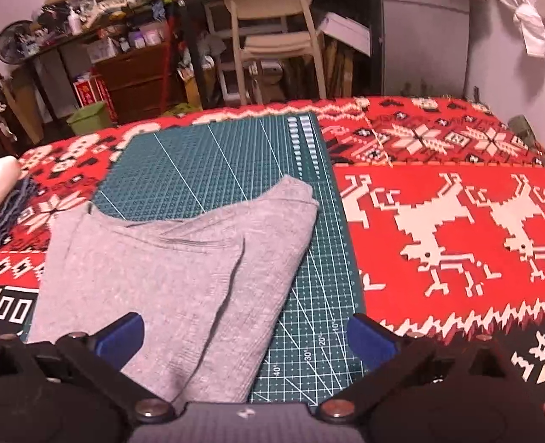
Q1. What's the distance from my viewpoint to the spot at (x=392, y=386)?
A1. 2.4 inches.

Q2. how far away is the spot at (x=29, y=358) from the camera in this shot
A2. 2.3 inches.

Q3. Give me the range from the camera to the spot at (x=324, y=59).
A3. 57.4 inches.

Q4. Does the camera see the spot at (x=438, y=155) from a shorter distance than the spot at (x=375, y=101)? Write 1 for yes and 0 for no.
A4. 1

